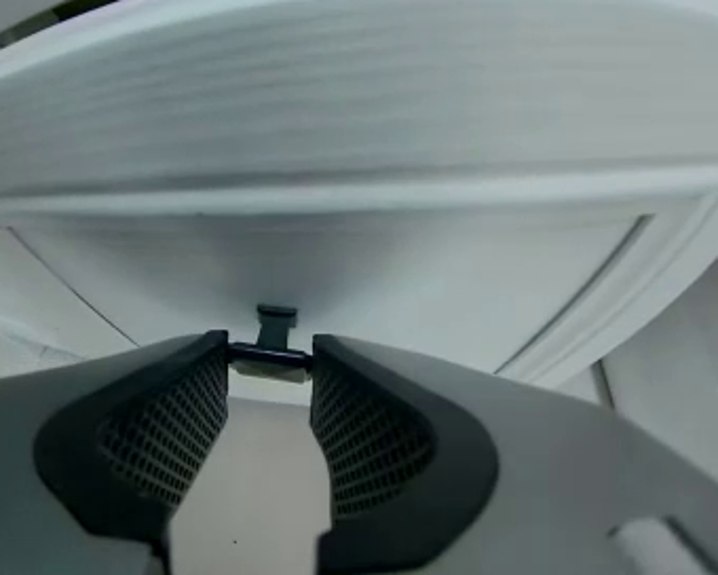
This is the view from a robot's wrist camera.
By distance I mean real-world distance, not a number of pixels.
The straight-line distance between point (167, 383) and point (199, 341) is 26 mm.
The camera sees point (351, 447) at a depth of 103 mm.
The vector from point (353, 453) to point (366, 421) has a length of 16 mm.
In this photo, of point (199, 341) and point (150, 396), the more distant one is point (199, 341).
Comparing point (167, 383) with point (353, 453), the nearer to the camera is point (167, 383).
